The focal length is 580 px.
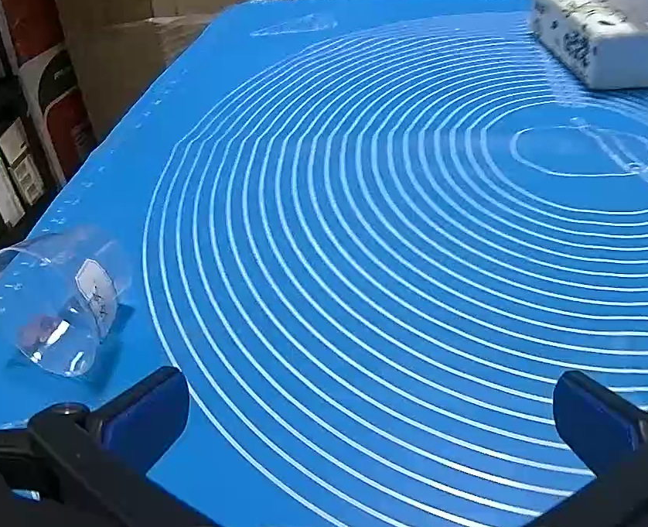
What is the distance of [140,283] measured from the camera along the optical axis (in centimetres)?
28.9

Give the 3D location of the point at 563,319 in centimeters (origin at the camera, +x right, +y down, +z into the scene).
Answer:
(10.5, 2.5, 23.9)

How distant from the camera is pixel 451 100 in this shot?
0.401m

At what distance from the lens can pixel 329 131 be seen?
0.381 m

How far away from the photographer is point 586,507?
0.209ft

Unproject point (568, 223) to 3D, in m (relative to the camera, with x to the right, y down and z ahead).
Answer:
(0.129, -0.021, 0.286)

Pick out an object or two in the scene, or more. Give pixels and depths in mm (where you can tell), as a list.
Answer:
- clear plastic cup (65, 305)
- tissue box (606, 38): 364 mm

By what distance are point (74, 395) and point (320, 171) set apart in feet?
0.634

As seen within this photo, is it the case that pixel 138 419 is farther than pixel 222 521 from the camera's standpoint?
No

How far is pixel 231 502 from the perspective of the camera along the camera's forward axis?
7.68 inches

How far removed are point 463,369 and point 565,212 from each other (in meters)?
0.122

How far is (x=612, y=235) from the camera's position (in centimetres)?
27.4

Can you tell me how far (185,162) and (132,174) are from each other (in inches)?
1.48

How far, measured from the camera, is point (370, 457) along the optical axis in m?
0.204

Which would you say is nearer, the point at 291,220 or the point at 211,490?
the point at 211,490

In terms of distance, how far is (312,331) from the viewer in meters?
0.253

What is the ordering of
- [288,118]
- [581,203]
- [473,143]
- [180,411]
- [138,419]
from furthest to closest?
1. [288,118]
2. [473,143]
3. [581,203]
4. [180,411]
5. [138,419]

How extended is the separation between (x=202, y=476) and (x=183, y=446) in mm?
16
